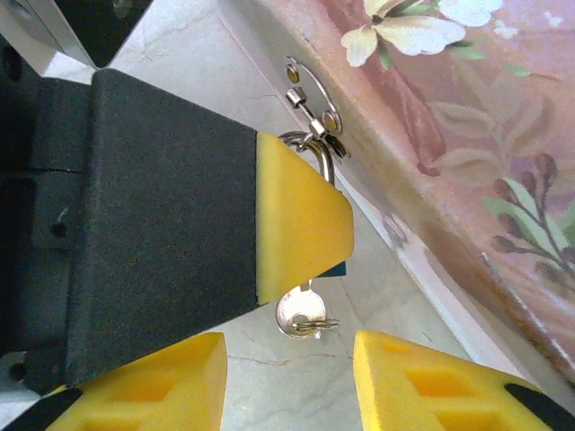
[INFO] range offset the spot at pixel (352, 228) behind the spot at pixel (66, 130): 1.1 inches.
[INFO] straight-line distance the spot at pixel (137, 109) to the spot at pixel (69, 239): 1.1 inches.
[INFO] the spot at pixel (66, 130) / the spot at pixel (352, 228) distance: 2.7 inches.
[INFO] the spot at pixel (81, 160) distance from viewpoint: 2.6 inches.
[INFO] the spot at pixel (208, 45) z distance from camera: 7.2 inches.
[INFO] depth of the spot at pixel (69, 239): 2.6 inches.
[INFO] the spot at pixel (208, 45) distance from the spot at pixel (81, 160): 5.5 inches.
